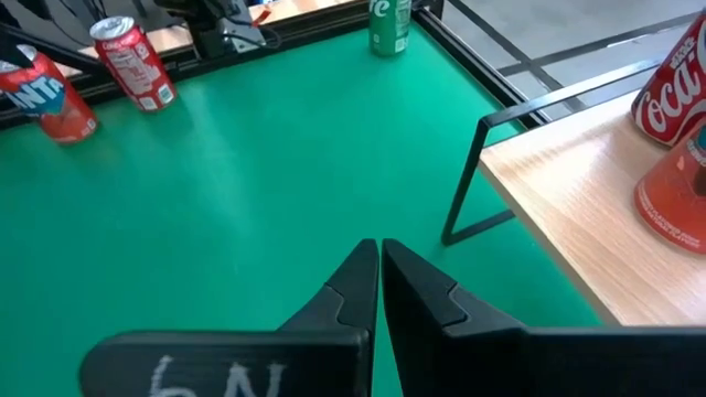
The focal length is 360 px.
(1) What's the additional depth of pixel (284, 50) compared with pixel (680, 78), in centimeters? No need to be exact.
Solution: roughly 38 centimeters
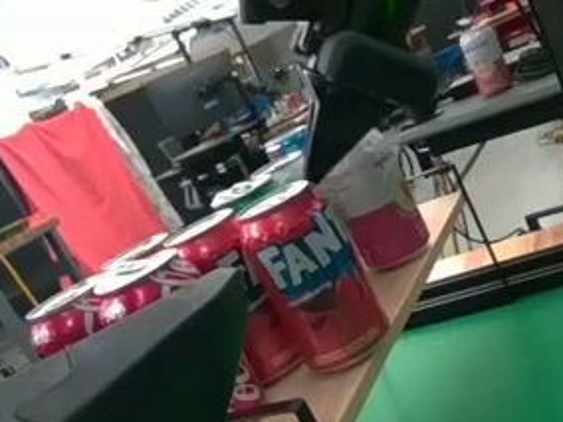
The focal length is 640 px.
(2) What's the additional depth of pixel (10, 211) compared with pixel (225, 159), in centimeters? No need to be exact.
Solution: roughly 63 centimeters
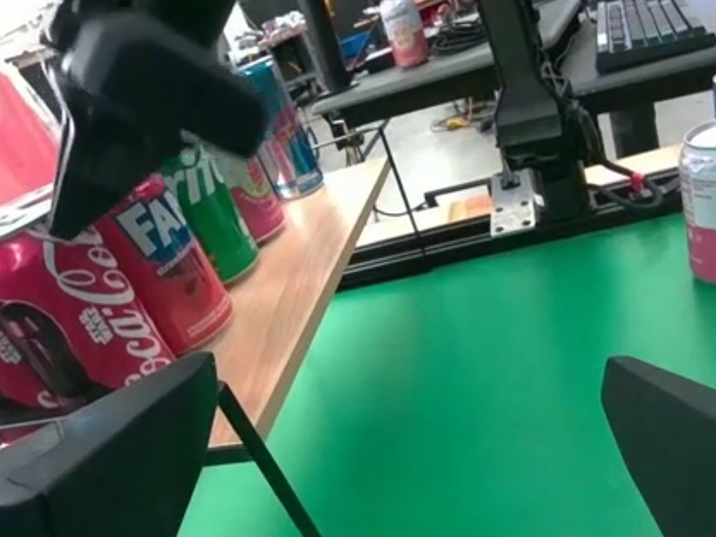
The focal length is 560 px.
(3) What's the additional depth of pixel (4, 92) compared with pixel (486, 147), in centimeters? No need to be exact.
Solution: roughly 163 centimeters
